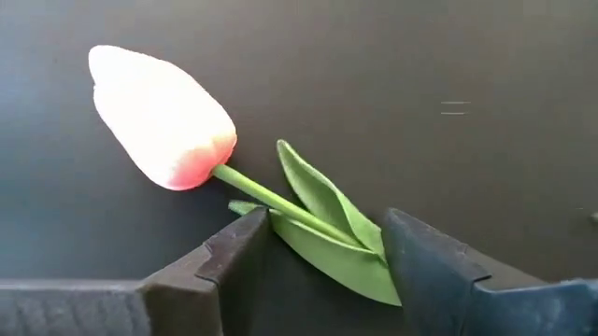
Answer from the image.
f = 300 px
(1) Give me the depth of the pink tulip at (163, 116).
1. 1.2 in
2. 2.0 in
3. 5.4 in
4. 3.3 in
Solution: 4. 3.3 in
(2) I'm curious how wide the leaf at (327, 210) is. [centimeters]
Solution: 1.1 cm
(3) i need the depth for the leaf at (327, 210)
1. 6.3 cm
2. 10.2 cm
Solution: 2. 10.2 cm
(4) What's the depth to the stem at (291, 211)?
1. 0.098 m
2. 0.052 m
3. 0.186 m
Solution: 1. 0.098 m
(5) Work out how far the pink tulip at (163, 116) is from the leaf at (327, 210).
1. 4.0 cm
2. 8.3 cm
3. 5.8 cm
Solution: 3. 5.8 cm
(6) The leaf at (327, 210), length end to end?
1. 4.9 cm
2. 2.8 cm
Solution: 1. 4.9 cm
